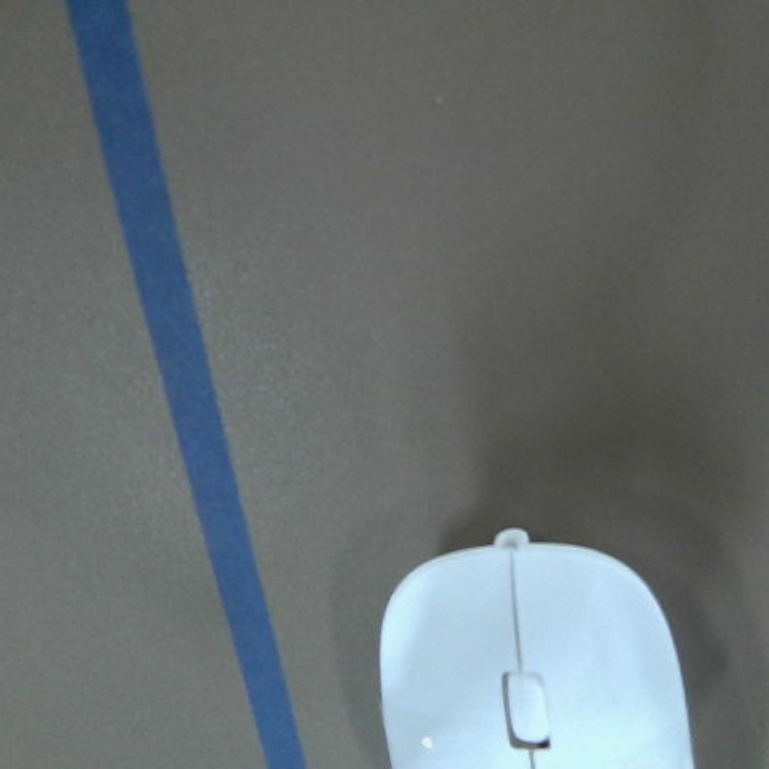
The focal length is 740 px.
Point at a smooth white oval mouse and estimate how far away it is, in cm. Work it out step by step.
Position in the image: (526, 652)
Opposite edges: (380, 648), (673, 648)
Apparent span = 673 − 380 = 293 px
Physical span ≈ 5.4 cm
Distance = focal length × physical span / apparent span = 740 × 5.4 / 293 = 13.6 cm
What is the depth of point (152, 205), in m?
0.13
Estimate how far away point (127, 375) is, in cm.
14.4
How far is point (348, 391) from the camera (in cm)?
14.0
